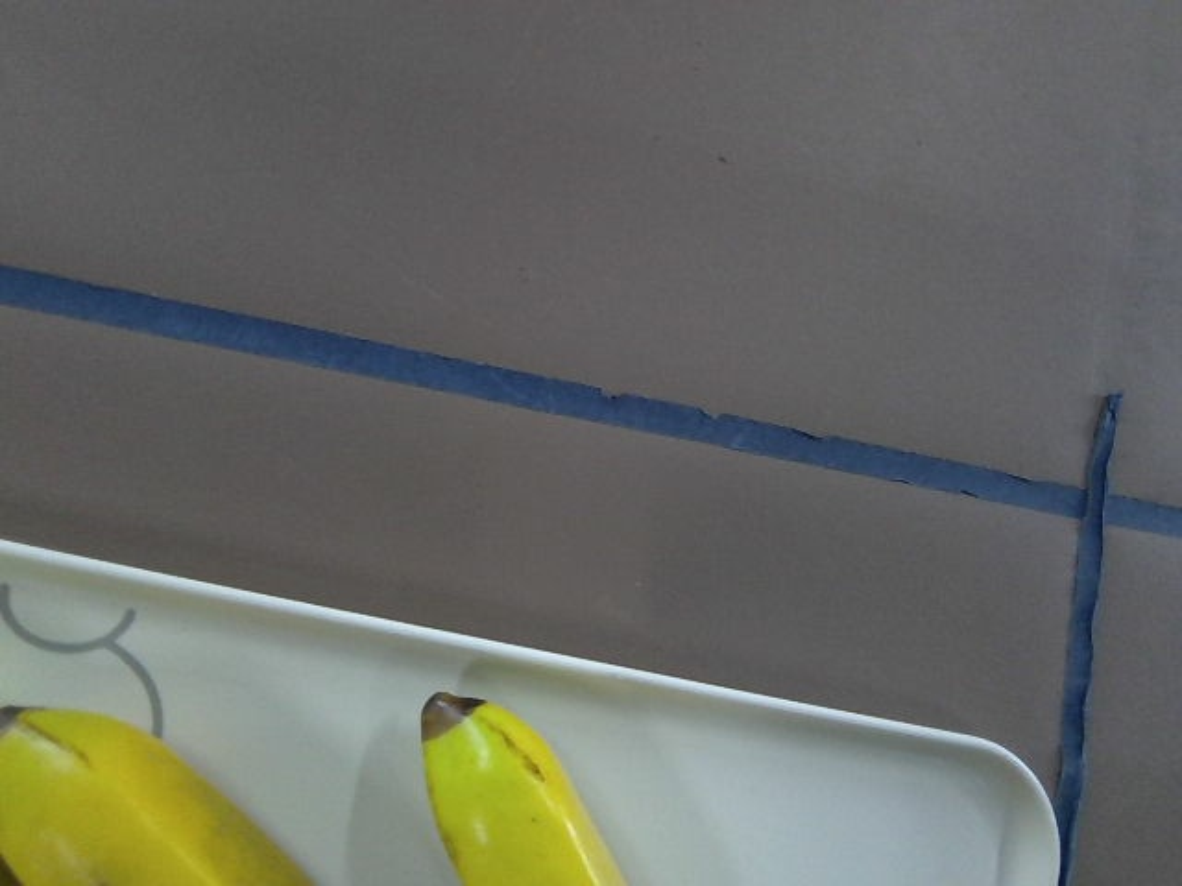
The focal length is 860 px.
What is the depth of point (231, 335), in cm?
22.6
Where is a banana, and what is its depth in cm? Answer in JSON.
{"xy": [514, 826], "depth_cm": 19.7}
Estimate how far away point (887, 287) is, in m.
0.269
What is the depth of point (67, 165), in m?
0.221
